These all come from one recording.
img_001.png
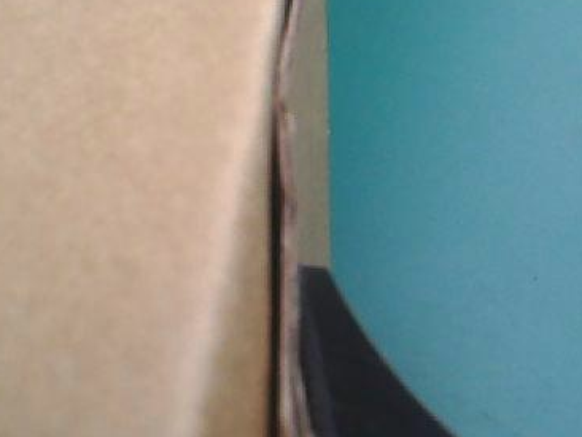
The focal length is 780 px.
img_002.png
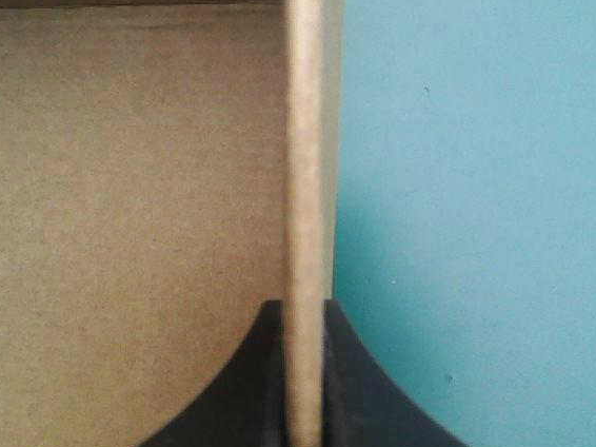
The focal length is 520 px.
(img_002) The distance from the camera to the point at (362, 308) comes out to 0.307 metres.
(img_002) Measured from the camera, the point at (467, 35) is 0.323 metres away.
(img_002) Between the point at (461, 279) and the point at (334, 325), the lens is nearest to the point at (334, 325).
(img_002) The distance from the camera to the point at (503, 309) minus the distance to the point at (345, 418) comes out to 0.219 metres.
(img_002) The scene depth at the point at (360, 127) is 0.324 metres.
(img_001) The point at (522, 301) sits 0.247 metres from the camera.
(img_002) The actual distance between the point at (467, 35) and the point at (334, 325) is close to 0.275 metres.
